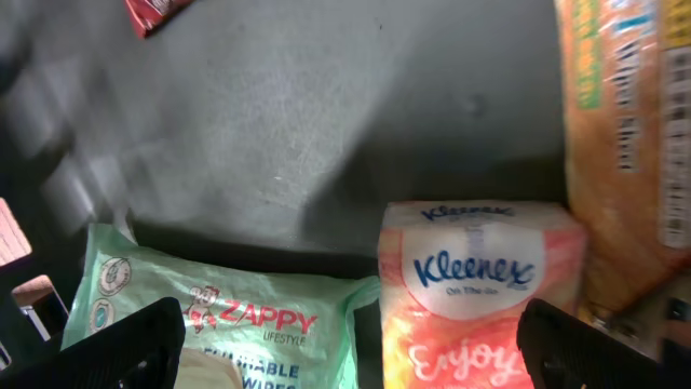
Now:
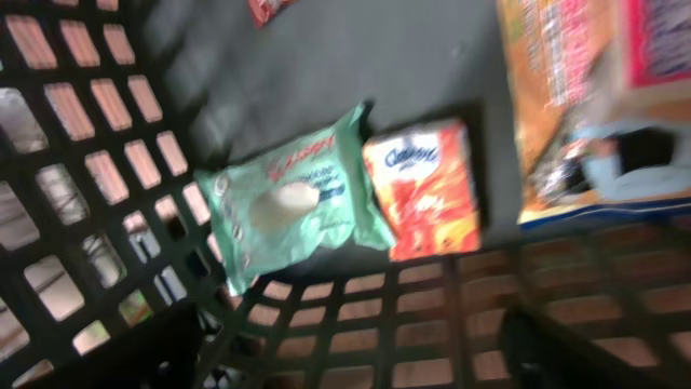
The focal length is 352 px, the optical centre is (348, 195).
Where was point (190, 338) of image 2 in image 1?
on the gripper
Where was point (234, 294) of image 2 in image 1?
out of view
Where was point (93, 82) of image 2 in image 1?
out of view
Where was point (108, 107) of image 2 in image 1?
out of view
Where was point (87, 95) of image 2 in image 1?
out of view
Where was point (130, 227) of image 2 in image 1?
out of view
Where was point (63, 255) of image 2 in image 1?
out of view
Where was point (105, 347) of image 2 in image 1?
on the gripper
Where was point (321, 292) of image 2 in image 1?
out of view
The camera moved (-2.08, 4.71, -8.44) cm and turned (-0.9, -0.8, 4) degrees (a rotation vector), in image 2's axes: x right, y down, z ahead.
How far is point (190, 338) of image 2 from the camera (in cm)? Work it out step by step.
Match in image 1: it moves with the camera, so can't triangulate
Estimated depth ≈ 9.6 cm
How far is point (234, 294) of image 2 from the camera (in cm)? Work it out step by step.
Match in image 1: out of view, so can't triangulate
Estimated depth ≈ 22.9 cm
